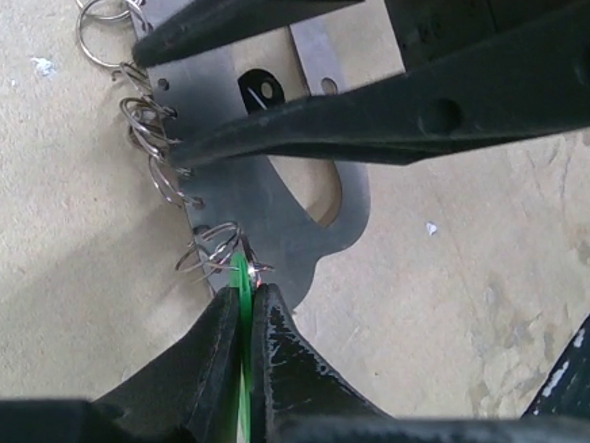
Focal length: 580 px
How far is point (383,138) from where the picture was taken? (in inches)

~5.0 inches.

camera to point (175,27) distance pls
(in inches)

~5.8 inches.

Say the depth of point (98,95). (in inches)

~7.3 inches.

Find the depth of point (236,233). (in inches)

~7.3 inches.

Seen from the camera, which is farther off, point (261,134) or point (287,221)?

Point (287,221).

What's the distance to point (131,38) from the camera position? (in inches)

~7.6 inches.

